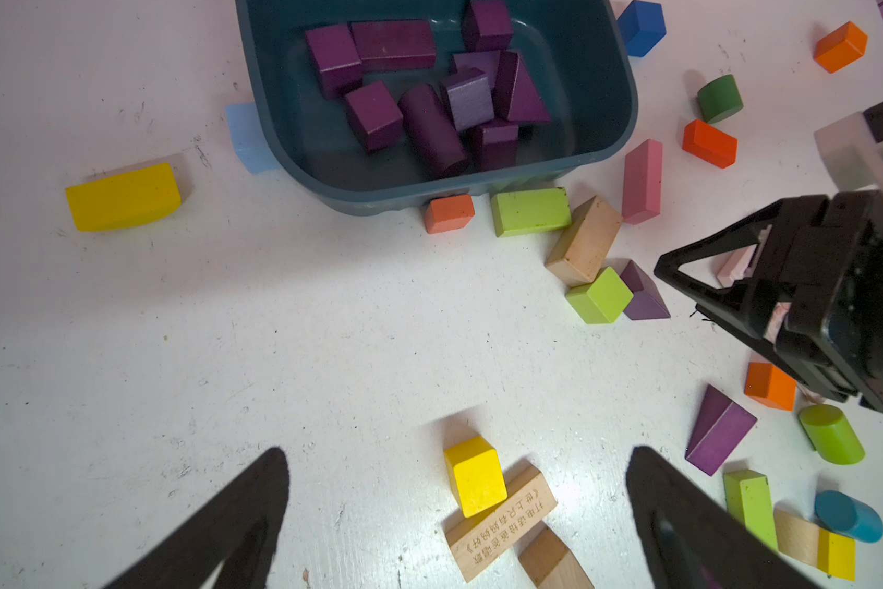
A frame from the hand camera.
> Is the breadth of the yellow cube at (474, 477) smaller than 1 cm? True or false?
False
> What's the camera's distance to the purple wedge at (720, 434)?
28 cm
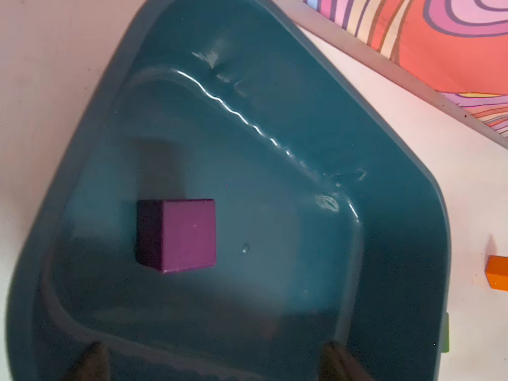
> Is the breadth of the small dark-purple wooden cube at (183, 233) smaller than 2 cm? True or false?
False
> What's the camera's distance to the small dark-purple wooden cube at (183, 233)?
15 cm
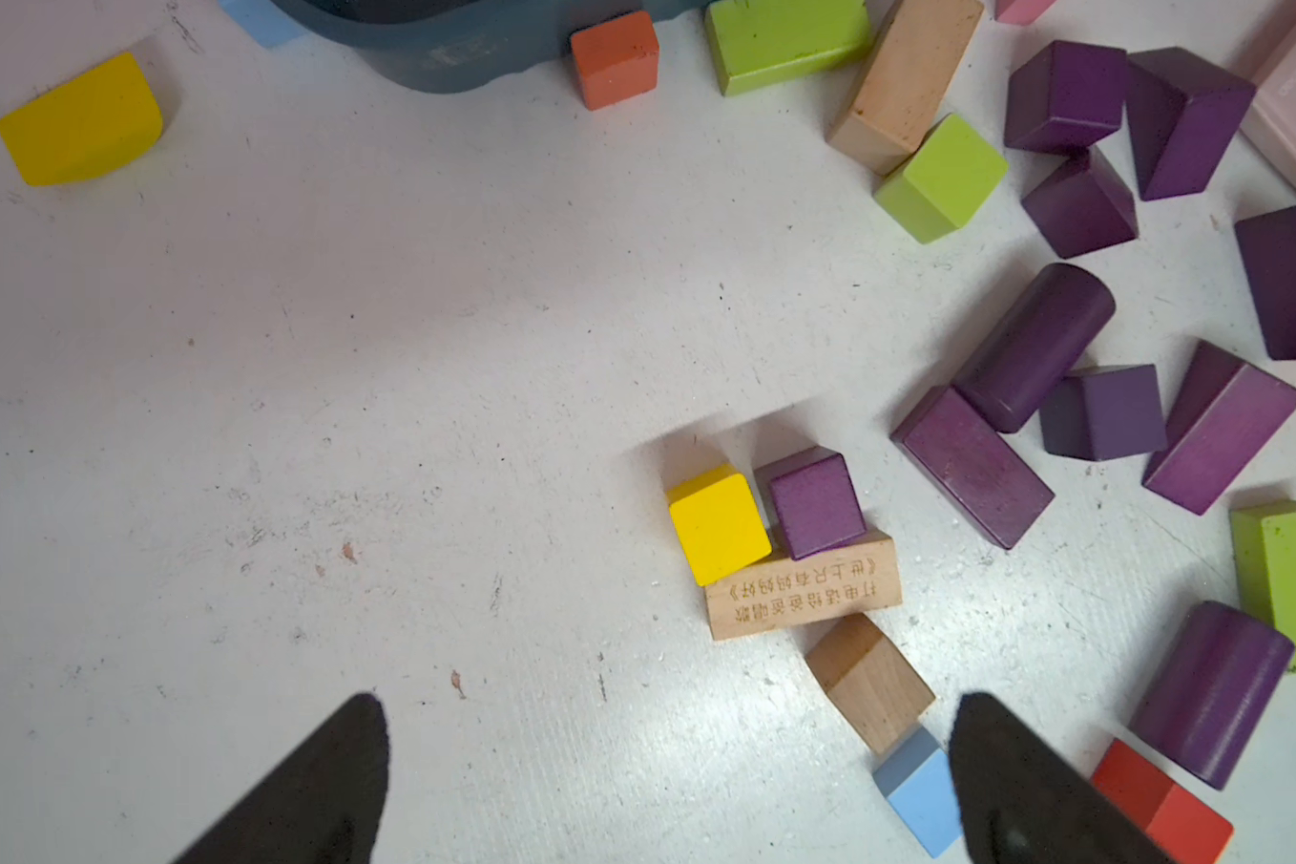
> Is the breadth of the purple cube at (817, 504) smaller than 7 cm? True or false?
True
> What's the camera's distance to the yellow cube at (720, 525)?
22 cm
